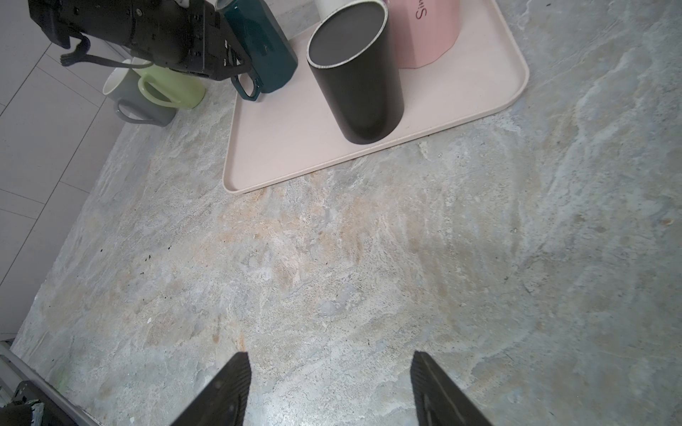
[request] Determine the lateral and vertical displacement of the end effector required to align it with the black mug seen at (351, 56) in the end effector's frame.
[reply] right 1.6cm / up 11.7cm
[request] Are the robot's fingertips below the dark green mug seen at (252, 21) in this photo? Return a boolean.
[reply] true
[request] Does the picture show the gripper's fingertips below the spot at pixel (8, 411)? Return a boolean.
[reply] false
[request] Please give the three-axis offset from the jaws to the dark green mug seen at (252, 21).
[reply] left 11.3cm / up 17.8cm / forward 35.7cm
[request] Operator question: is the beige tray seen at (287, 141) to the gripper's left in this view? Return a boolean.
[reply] true
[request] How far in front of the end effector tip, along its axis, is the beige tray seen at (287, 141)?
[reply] 30.4cm
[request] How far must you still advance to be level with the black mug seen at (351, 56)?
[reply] 18.0cm
